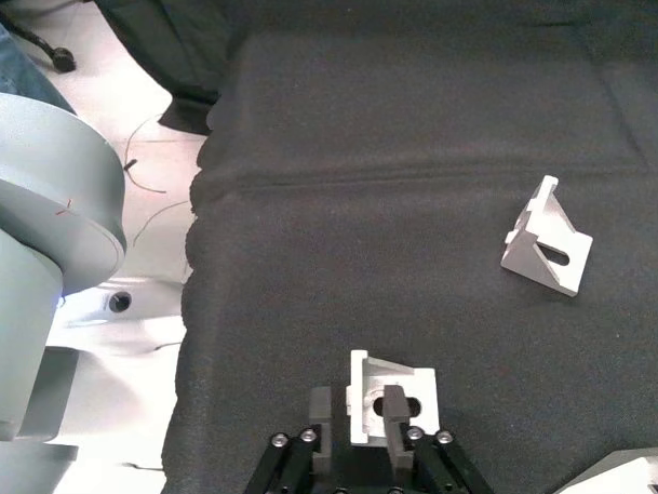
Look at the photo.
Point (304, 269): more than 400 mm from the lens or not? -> nope
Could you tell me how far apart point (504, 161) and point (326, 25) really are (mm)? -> 171 mm
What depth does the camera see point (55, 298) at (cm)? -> 29.5 cm
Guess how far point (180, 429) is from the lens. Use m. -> 0.207 m
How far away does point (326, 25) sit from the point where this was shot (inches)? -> 12.7 in
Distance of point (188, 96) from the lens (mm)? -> 1203 mm
